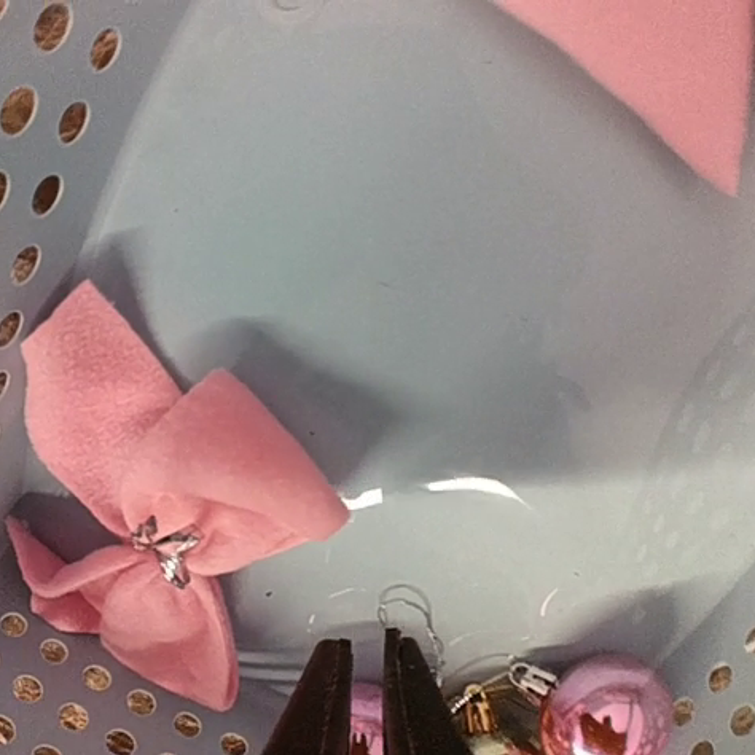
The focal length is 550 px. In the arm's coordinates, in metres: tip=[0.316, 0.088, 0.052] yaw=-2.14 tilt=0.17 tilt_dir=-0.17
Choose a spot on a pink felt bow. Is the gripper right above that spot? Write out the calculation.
Pink felt bow: pixel (199, 461)
Spot straight below the gripper: (376, 556)
Gap right in the image: about -0.032 m
Gap up in the image: about 0.034 m
Image right, in the arm's axes = (cos(yaw), sin(yaw)) = (cos(-2.14), sin(-2.14)) = (-0.539, -0.842)
Image up, in the arm's axes = (-sin(yaw), cos(yaw)) = (0.842, -0.539)
Move = gap right * image right + gap up * image up = -0.032 * (-0.539, -0.842) + 0.034 * (0.842, -0.539) = (0.046, 0.009) m
Goal = tip + move = (0.316, 0.088) + (0.046, 0.009) = (0.362, 0.097) m
Length of the move = sqrt(0.046^2 + 0.009^2) = 0.047 m
Lined up (within 0.02 m)? 0.047 >= 0.02, so no
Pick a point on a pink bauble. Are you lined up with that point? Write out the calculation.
Pink bauble: pixel (607, 715)
Spot straight below the gripper: (376, 556)
Gap right in the image: about 0.061 m
Gap up in the image: about -0.038 m
Image right, in the arm's axes = (cos(yaw), sin(yaw)) = (cos(-2.14), sin(-2.14)) = (-0.539, -0.842)
Image up, in the arm's axes = (-sin(yaw), cos(yaw)) = (0.842, -0.539)
Move = gap right * image right + gap up * image up = 0.061 * (-0.539, -0.842) + (-0.038) * (0.842, -0.539) = (-0.065, -0.031) m
Goal = tip + move = (0.316, 0.088) + (-0.065, -0.031) = (0.251, 0.057) m
Length of the move = sqrt((-0.065)^2 + (-0.031)^2) = 0.072 m
Lined up (within 0.02 m)? 0.072 >= 0.02, so no
